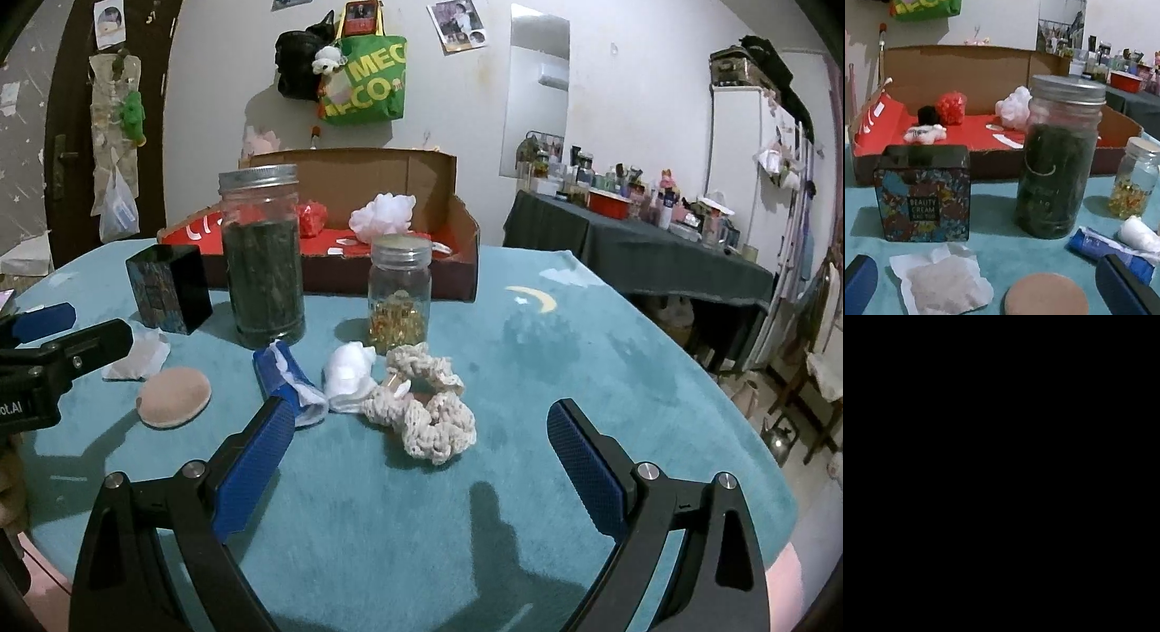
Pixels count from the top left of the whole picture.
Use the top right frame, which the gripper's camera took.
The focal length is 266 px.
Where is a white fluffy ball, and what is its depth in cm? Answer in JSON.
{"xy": [1014, 107], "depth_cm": 43.1}
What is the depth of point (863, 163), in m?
0.248
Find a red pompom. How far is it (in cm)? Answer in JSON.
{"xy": [952, 107], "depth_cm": 42.6}
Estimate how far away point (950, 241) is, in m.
0.206
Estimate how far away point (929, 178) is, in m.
0.175
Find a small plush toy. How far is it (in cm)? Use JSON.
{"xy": [925, 134], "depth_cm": 36.8}
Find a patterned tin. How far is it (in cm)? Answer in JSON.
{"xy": [923, 193], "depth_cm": 18.0}
